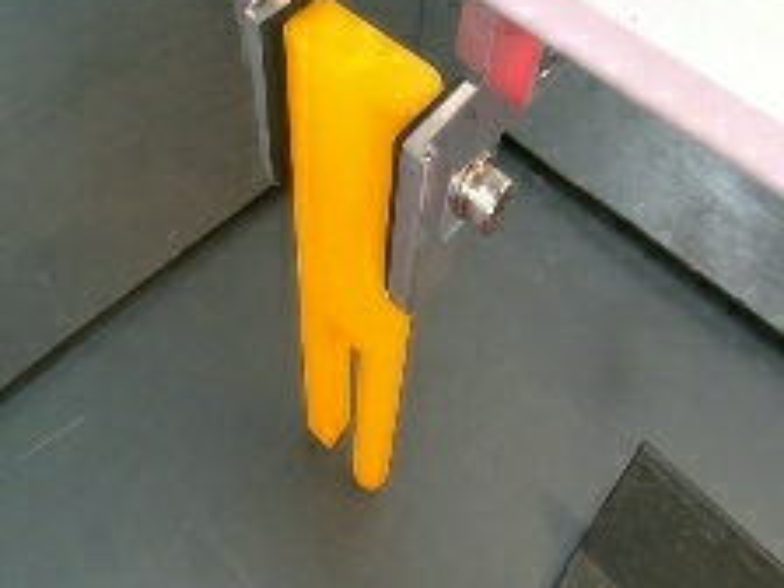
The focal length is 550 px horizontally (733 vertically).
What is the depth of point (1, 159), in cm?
23.8
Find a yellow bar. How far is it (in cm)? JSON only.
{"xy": [355, 89], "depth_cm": 12.0}
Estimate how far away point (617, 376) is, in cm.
26.8
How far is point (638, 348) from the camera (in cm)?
27.7
